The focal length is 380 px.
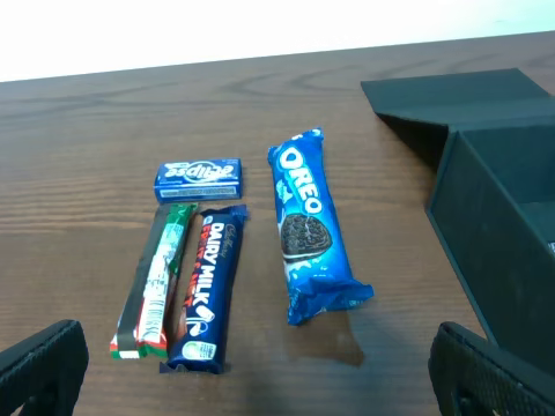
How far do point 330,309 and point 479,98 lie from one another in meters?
0.339

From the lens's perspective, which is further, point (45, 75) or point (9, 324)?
point (45, 75)

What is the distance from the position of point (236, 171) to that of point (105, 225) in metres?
0.126

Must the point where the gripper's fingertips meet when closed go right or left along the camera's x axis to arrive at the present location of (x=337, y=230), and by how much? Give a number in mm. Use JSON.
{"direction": "right", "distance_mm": 46}

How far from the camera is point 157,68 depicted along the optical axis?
57.1 cm

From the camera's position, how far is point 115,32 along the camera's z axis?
0.554 meters

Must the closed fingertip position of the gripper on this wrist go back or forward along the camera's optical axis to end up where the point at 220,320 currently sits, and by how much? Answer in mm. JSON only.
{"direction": "forward", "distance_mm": 146}

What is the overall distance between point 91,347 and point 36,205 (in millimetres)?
180

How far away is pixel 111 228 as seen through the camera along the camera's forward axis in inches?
12.72

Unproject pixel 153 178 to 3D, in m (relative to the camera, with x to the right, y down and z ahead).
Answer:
(-0.125, -0.030, 0.371)

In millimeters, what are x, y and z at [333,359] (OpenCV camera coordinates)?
(34, 94, 234)

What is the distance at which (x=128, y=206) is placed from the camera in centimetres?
34.4

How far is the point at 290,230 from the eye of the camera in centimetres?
25.7

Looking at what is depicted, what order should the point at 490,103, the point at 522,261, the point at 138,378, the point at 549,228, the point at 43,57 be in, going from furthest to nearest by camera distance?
the point at 43,57 > the point at 490,103 > the point at 549,228 > the point at 138,378 > the point at 522,261

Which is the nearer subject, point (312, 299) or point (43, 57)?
point (312, 299)

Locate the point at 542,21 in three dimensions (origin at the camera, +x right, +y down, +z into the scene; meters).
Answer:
(0.402, -0.284, 0.591)

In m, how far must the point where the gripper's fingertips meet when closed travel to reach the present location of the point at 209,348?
0.143

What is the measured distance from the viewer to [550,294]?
7.39 inches

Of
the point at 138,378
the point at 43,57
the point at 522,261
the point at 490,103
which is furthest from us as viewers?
the point at 43,57

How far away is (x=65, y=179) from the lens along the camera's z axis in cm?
37.6

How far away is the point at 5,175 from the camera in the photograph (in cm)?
38.8

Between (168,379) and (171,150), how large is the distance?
0.250 meters

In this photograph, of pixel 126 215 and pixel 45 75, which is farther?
pixel 45 75

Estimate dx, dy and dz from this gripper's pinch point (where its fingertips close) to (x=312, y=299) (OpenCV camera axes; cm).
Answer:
(2.8, 2.3, 13.9)

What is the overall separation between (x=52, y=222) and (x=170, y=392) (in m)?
0.204

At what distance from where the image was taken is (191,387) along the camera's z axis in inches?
8.80

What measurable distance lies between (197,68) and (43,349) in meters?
0.544
